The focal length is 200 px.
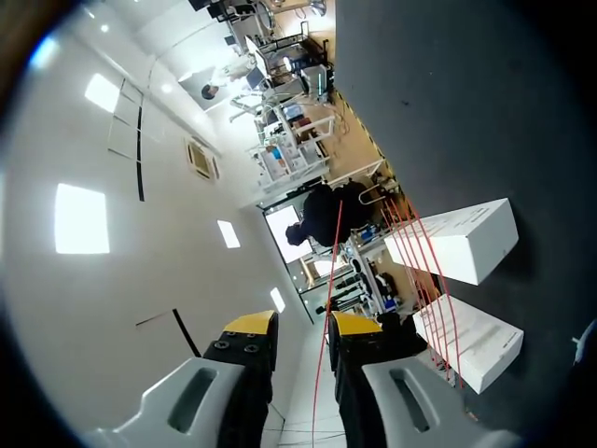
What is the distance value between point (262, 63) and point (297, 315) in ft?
19.50

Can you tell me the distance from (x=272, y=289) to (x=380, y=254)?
270.1cm

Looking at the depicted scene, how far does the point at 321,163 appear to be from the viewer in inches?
182.65

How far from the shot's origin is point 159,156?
2.21 meters

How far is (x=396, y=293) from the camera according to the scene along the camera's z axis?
3636 millimetres

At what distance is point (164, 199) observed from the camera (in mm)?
2126

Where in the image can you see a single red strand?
(329, 293)

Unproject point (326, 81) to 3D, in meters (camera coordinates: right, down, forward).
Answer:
(0.279, -1.804, 1.918)

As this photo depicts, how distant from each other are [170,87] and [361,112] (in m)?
4.76

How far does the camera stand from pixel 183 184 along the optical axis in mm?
2724

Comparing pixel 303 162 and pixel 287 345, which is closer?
pixel 287 345

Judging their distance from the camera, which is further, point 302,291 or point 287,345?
point 302,291

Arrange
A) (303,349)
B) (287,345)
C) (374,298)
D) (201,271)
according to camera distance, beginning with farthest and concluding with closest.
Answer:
1. (303,349)
2. (287,345)
3. (201,271)
4. (374,298)

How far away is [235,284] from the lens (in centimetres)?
316.9

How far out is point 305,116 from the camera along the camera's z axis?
439.6 cm

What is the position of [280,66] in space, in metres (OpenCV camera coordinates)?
(-0.309, -2.167, 1.966)

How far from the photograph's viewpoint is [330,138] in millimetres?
3426

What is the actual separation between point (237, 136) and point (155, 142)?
2.97m
